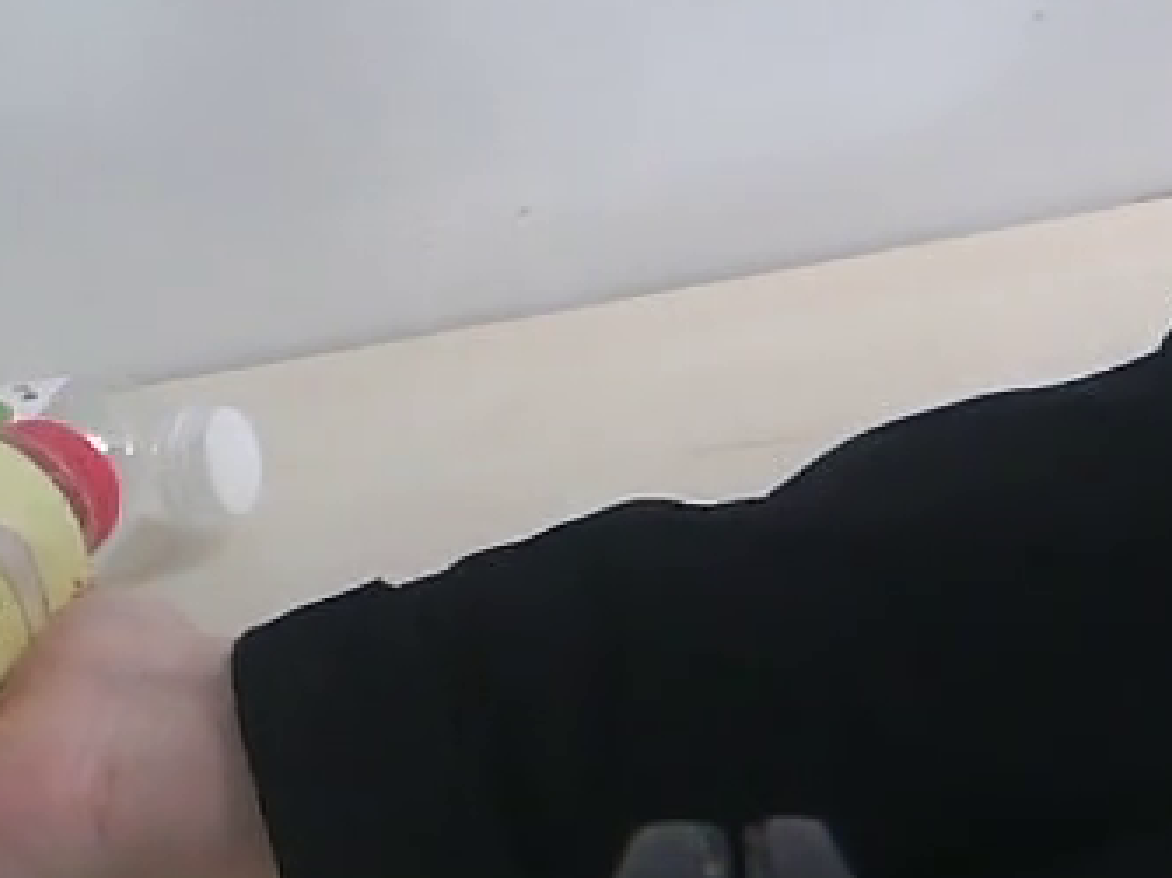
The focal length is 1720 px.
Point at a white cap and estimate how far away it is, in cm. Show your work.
Pixel: (215, 466)
Endpoints: (211, 407), (211, 526)
Size in the image = 526 − 407 = 119 px
Real size ≈ 3.9 cm
Distance from the camera = focal length × real size ÷ size in the image = 1720 × 3.9 ÷ 119 = 56.4 cm
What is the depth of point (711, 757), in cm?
30.2
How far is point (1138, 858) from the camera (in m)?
0.302
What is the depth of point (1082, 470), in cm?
30.2
